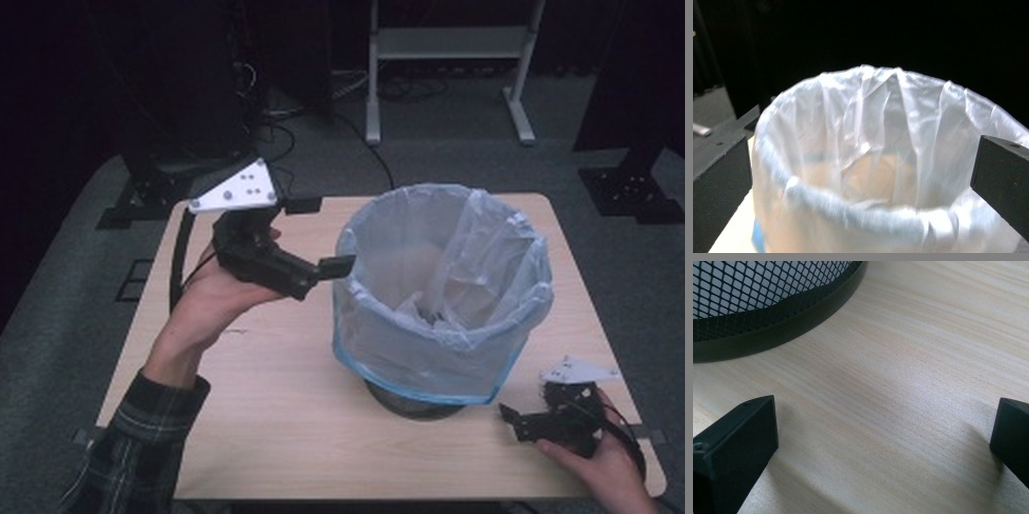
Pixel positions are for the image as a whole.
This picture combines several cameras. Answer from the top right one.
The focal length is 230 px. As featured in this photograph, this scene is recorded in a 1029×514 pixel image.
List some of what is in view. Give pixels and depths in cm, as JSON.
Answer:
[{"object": "bag", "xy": [871, 158], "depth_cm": 34.1}]

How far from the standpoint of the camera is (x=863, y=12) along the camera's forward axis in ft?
3.727

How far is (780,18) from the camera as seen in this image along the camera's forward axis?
1.348m

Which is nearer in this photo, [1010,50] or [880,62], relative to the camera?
[1010,50]

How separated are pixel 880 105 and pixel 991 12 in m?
0.934

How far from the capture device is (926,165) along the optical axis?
1.028 feet

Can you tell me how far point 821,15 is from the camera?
1237 millimetres

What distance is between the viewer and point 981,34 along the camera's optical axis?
1.021m

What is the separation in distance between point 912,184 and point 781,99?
0.215 metres

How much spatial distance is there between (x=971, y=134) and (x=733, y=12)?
1.461 metres

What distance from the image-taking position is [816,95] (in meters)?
0.279

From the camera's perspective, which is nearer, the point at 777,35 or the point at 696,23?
the point at 777,35

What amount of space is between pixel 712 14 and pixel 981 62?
4.557ft

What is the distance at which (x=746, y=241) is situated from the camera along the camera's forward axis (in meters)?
0.371

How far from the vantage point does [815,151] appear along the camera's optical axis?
305 mm

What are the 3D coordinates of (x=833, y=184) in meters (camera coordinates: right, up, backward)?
(-0.040, -0.085, -0.336)

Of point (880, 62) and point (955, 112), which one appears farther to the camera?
point (880, 62)

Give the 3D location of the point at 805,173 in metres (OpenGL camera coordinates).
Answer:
(-0.076, -0.063, -0.301)
